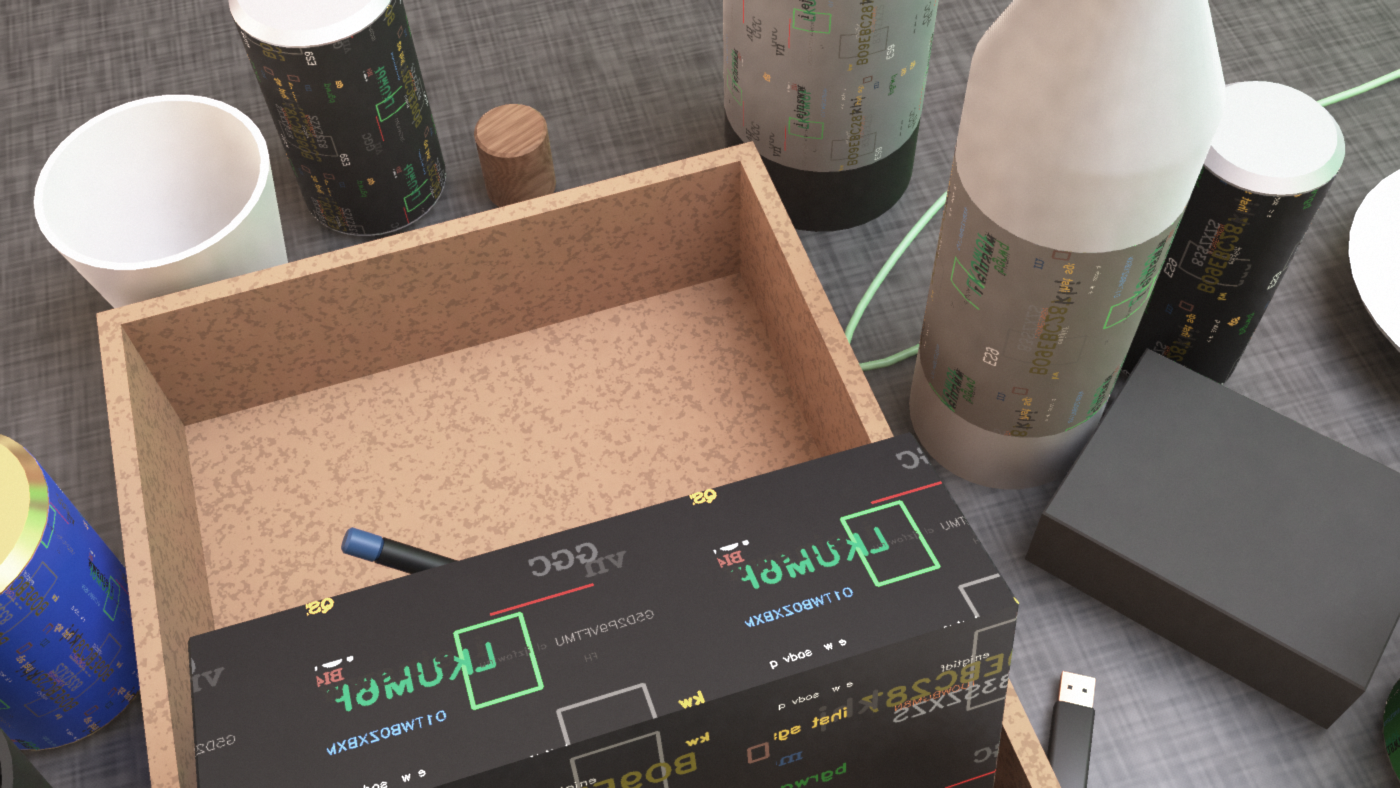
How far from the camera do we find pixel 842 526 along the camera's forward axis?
351mm

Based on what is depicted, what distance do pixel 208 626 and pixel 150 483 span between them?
0.201ft

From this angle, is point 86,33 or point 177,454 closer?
point 177,454

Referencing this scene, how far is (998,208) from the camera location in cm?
43.9

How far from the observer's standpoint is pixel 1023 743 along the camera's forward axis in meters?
0.430

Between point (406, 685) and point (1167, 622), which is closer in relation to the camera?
point (406, 685)

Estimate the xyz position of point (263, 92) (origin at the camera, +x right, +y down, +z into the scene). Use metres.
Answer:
(-0.180, -0.124, 0.582)

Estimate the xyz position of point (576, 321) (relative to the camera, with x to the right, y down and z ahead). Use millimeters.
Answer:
(-53, -31, 609)

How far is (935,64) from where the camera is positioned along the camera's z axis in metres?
0.693

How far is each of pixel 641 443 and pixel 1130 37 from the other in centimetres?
26.4

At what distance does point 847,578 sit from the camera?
1.113 ft

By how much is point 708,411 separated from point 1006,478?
0.404 feet

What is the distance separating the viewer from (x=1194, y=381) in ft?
1.780

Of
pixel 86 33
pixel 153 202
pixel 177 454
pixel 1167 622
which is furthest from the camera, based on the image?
pixel 86 33

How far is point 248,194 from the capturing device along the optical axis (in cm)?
59.5

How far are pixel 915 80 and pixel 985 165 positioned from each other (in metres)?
0.162

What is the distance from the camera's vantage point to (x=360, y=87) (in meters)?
0.566
